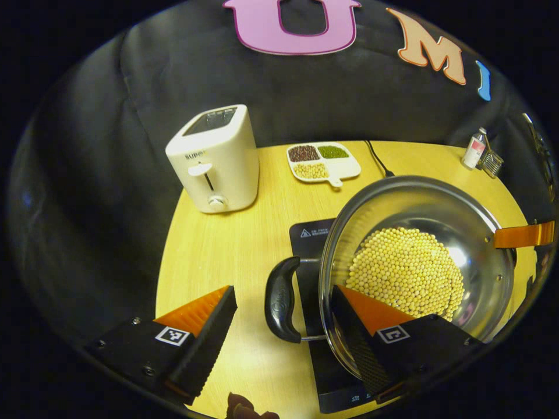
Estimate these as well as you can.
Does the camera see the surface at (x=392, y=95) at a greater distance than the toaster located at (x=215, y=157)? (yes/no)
Yes.
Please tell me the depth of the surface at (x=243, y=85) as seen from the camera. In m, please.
0.316 meters.
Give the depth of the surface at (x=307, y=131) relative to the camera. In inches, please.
17.1 inches.
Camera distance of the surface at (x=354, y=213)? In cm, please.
16.6 centimeters.
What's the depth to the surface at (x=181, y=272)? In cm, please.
23.8 centimeters.
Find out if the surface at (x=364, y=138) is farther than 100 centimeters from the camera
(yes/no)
No.
